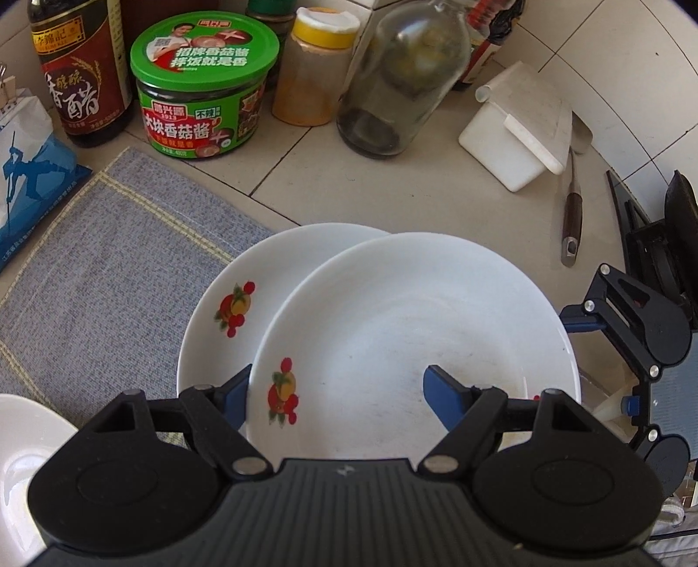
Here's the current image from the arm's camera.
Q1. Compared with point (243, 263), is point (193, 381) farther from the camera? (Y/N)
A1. N.

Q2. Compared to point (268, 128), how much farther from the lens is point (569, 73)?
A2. 0.177 m.

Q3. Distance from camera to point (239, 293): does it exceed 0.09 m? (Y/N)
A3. Y.

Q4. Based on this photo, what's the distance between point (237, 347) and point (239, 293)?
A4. 0.028 m.

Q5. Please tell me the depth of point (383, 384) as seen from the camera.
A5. 0.155 m.

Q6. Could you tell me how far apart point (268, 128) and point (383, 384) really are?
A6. 0.215 m.

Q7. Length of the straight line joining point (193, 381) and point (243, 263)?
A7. 0.065 m.

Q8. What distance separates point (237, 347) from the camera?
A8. 0.162 m.

